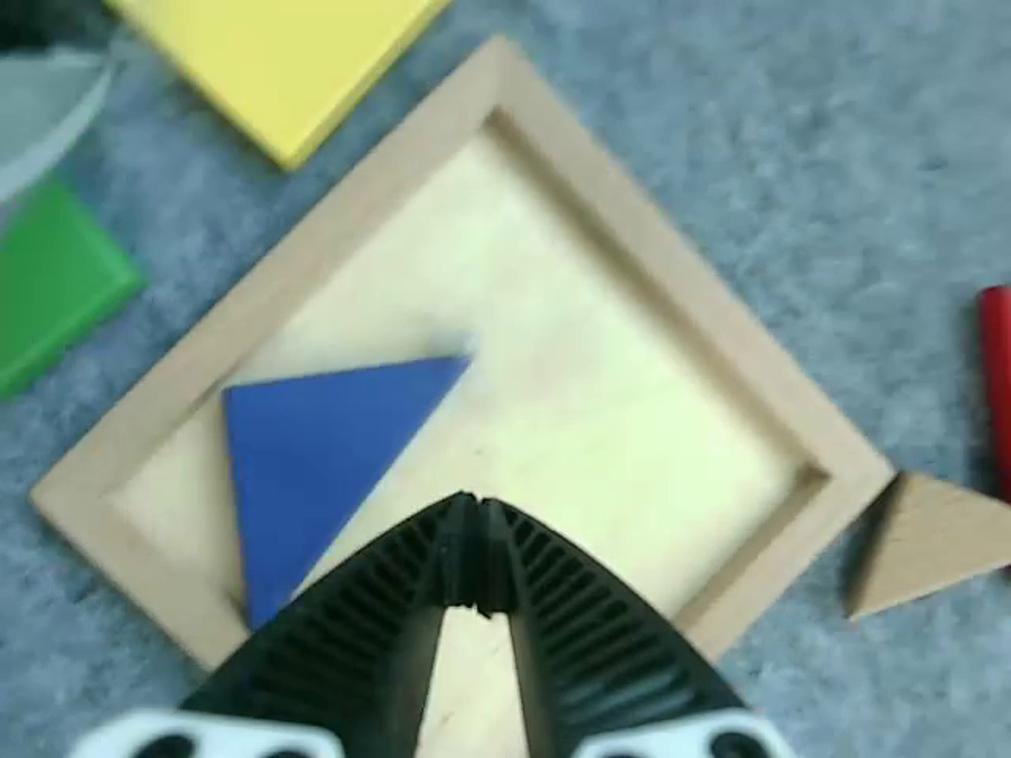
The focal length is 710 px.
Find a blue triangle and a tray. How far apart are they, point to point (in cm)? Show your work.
Blue triangle: pixel (324, 450), depth ≈ 14.0 cm
Tray: pixel (664, 237), depth ≈ 14.4 cm
Gap across the image ≈ 8.0 cm
Depth gap = 14.4 - 14.0 = 0.4 cm
Straight-line distance = √(gap across the image² + depth gap²) = √(8.0² + 0.4²) = 8.0 cm
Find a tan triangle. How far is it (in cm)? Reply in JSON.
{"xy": [932, 539], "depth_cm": 15.4}
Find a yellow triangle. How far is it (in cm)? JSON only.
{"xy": [277, 54], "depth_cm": 13.5}
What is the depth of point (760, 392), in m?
0.15
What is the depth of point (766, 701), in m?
0.16
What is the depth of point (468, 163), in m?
0.14
